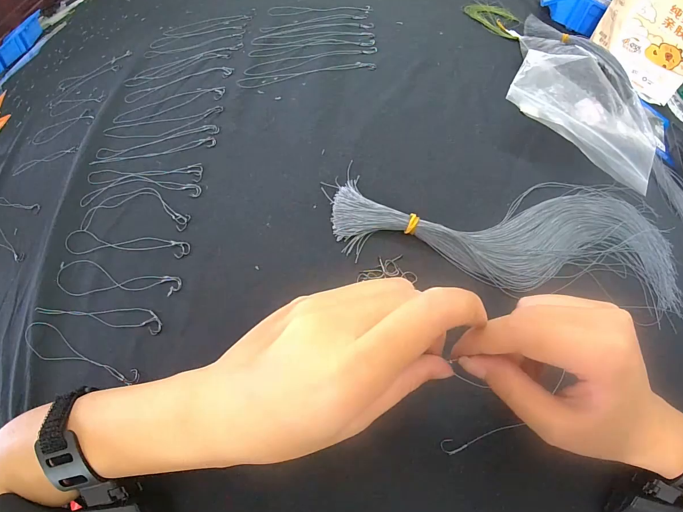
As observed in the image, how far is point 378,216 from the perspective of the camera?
227 millimetres

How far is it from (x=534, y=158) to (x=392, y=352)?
0.248 meters

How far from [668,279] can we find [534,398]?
9.21 inches

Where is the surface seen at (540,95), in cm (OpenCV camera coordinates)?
(16.5, -14.7, 25.0)

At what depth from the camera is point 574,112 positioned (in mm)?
245

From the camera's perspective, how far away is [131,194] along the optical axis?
246 millimetres

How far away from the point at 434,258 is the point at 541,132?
18.1 centimetres

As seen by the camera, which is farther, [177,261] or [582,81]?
[582,81]

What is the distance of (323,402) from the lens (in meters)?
0.104

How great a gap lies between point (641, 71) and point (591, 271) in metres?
0.354

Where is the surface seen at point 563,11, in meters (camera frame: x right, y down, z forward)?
(0.312, -0.399, 0.364)

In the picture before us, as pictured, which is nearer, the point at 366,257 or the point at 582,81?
the point at 366,257

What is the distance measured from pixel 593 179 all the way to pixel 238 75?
0.349m

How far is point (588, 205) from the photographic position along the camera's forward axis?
24.3 cm

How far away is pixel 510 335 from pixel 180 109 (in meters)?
0.322

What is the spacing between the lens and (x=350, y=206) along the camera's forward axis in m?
0.233

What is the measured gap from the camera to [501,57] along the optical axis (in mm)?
328

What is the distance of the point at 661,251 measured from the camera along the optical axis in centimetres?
22.3

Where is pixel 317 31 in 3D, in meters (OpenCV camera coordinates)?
(-0.037, -0.252, 0.336)

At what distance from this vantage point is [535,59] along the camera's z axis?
0.251 meters
